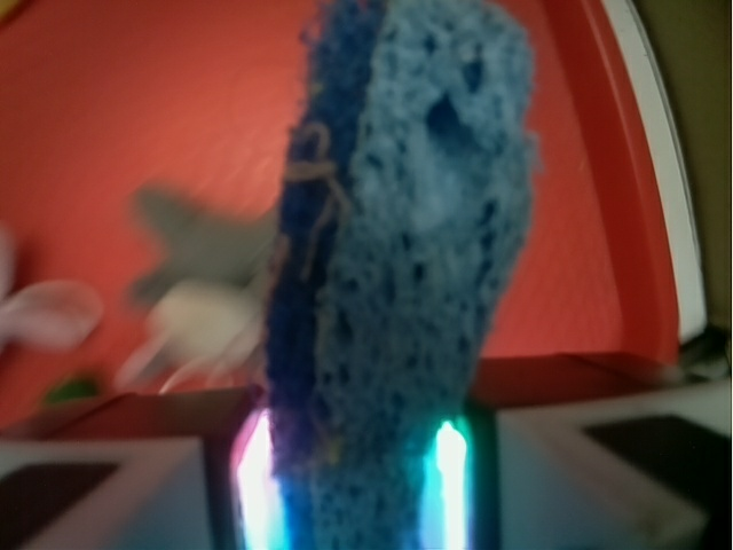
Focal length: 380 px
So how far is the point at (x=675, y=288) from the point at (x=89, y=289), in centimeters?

23.5 cm

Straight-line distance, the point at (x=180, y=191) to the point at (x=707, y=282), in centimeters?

25.1 cm

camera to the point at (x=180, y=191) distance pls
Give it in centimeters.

13.4 cm

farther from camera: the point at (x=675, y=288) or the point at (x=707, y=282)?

the point at (x=707, y=282)

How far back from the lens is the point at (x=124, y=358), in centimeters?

14.0 cm

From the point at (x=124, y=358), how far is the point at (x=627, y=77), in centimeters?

21.9 cm

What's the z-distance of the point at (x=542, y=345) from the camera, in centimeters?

16.5 cm

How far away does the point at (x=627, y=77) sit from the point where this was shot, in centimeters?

13.2 cm

